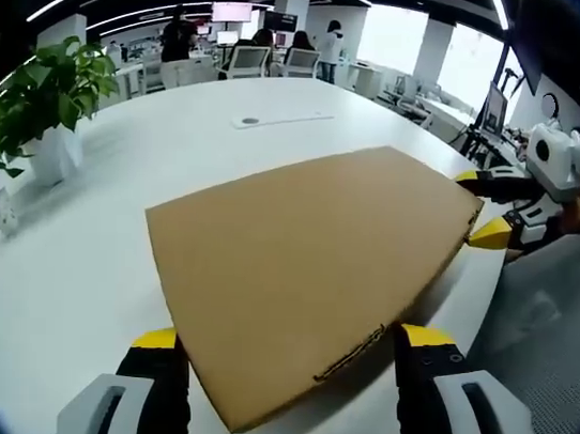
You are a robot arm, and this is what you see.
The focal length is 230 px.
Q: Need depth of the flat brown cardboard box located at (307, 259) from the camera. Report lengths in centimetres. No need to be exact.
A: about 11 cm
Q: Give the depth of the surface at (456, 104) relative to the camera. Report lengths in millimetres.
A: about 3266 mm
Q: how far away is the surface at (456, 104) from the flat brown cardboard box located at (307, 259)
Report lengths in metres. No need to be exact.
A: about 5.19 m
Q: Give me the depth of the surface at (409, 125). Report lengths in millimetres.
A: about 735 mm
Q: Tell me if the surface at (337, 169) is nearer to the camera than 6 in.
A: nope
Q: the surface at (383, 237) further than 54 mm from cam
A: yep
